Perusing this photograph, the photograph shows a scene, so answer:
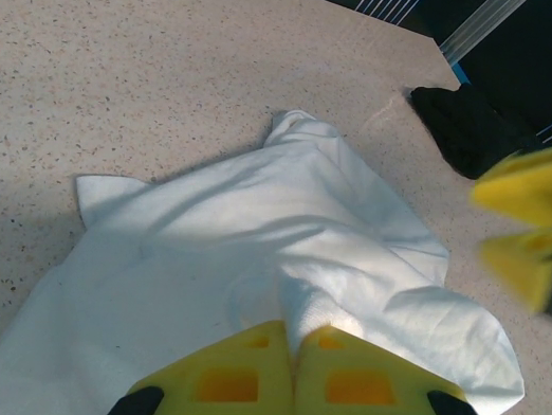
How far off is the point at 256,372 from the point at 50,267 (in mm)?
242

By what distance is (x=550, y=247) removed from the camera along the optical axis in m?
0.189

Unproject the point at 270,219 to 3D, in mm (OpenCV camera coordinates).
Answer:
(-4, 9, 327)

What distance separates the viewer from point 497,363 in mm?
314

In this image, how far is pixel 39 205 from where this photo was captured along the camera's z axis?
0.282 meters

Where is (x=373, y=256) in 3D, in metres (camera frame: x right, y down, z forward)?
(0.083, 0.041, 0.346)

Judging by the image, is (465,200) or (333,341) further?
(465,200)

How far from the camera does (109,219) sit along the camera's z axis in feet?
0.987

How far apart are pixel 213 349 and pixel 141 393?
0.052 feet

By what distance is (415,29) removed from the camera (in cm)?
78.9

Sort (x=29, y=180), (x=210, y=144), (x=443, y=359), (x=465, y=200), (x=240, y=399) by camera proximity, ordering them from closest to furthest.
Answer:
1. (x=240, y=399)
2. (x=29, y=180)
3. (x=443, y=359)
4. (x=210, y=144)
5. (x=465, y=200)

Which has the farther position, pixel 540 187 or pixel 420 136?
pixel 420 136

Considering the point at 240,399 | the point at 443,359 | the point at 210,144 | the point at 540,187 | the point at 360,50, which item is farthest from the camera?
the point at 360,50

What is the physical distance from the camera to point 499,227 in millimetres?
585

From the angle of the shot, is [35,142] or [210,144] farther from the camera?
[210,144]

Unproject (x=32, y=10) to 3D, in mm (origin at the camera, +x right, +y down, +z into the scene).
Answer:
(-213, -172, 357)

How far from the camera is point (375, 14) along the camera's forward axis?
0.721 meters

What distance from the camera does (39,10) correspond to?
0.361 m

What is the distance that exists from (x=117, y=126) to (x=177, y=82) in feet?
0.290

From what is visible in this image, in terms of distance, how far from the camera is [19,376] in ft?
0.766

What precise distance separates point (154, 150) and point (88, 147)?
2.06 inches

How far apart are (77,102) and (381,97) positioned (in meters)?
0.413
